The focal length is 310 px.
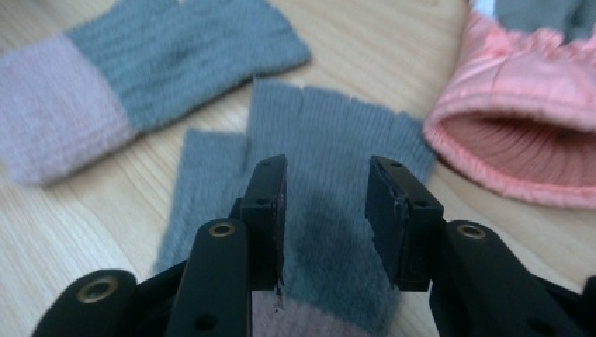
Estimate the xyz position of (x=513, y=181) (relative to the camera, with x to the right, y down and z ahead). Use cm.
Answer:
(9.4, 0.5, 13.2)

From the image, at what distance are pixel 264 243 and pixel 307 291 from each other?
5.4 cm

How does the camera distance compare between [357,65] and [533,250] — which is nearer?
[533,250]

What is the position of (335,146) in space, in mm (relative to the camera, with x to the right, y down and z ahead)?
(18, -11, 144)

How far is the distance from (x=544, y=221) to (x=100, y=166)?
0.676ft

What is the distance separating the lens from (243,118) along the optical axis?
0.159 m

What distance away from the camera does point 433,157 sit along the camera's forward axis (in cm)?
14.1

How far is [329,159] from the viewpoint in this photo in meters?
0.141

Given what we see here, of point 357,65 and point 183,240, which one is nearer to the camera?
point 183,240

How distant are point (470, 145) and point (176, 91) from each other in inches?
5.46

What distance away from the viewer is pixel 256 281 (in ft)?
0.253

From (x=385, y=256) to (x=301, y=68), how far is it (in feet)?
0.408

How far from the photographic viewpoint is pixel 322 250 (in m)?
0.124

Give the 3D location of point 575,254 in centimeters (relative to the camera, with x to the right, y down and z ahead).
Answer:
(11.8, 3.6, 12.8)

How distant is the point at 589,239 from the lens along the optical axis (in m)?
0.131

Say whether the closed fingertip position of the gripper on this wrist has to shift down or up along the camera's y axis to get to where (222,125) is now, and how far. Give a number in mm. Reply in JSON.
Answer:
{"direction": "up", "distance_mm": 31}

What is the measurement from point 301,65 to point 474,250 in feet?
0.465

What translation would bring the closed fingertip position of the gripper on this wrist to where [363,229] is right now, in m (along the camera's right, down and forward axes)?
(0.018, 0.016, 0.009)

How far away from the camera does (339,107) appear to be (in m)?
0.153

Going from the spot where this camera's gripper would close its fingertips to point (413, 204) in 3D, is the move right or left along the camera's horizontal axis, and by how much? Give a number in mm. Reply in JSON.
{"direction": "right", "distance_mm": 19}

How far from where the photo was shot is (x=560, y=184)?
0.125 meters

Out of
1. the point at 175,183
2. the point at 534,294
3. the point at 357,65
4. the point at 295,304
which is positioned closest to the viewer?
the point at 534,294

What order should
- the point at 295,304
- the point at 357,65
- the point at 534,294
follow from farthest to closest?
the point at 357,65
the point at 295,304
the point at 534,294

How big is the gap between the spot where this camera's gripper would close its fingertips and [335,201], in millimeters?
21

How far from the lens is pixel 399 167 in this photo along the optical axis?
0.091 meters

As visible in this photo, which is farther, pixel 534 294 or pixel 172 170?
pixel 172 170

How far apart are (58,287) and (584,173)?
0.704 ft
